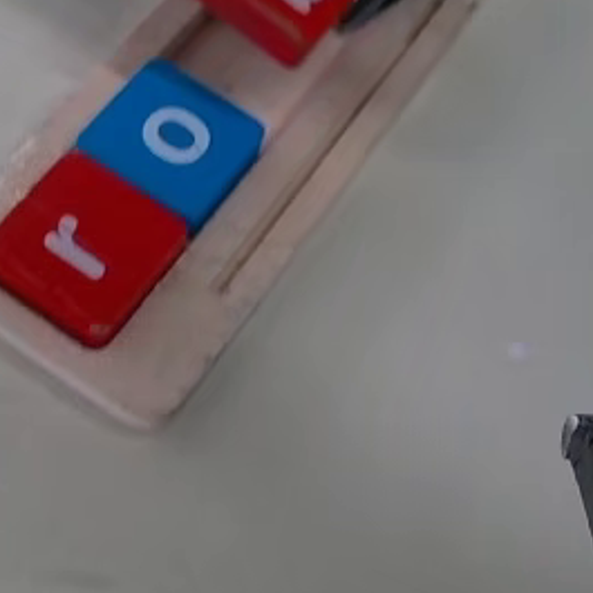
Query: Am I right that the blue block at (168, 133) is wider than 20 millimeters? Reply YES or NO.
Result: YES.
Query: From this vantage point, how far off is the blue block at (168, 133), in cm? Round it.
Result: ~19 centimeters.
